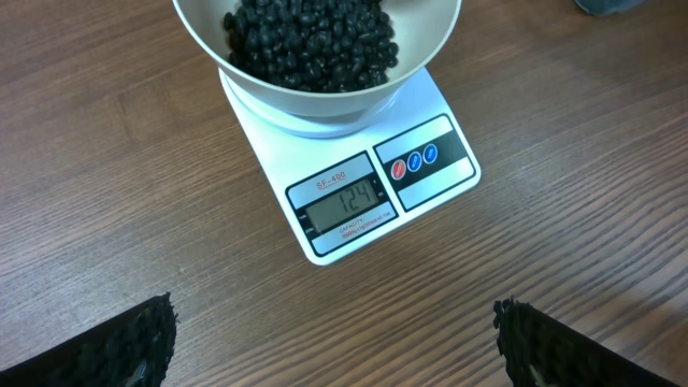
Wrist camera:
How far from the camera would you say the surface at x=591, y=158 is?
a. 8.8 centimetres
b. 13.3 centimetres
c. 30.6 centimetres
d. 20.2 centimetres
c.

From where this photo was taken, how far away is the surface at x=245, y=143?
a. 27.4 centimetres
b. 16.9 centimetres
a.

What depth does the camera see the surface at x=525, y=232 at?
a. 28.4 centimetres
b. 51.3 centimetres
a.

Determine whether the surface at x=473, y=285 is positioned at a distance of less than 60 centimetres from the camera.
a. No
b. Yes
b.

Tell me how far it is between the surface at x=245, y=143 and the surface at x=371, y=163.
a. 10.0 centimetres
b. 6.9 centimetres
a.

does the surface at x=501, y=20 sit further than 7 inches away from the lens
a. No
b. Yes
b.

